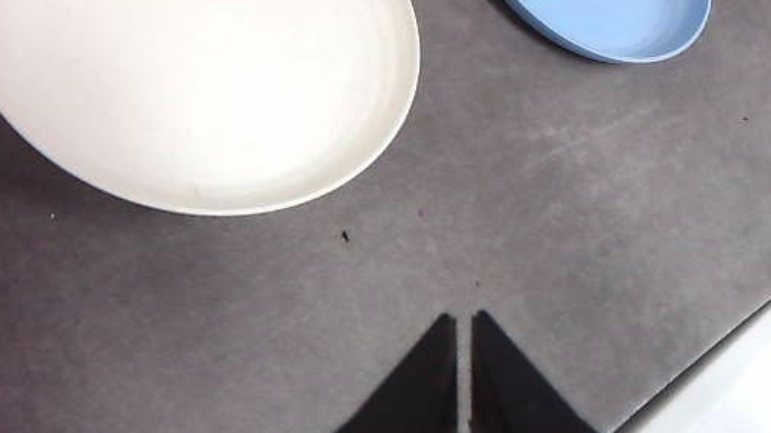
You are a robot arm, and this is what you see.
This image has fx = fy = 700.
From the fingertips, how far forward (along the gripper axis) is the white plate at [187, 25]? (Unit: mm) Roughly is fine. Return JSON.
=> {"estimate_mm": 241}
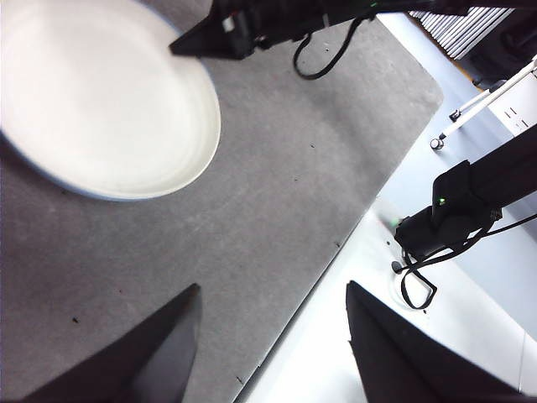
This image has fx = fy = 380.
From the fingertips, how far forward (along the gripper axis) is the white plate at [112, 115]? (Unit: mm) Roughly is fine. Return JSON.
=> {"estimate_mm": 272}
